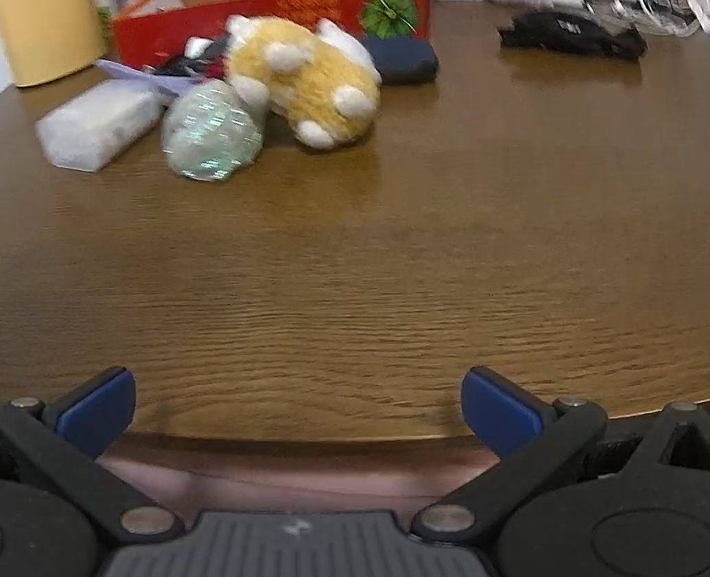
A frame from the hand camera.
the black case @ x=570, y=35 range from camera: 43.4 centimeters
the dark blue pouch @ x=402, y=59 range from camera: 38.3 centimeters
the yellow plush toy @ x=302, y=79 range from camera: 27.8 centimeters
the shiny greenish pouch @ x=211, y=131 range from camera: 27.9 centimeters
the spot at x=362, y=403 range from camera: 18.5 centimeters
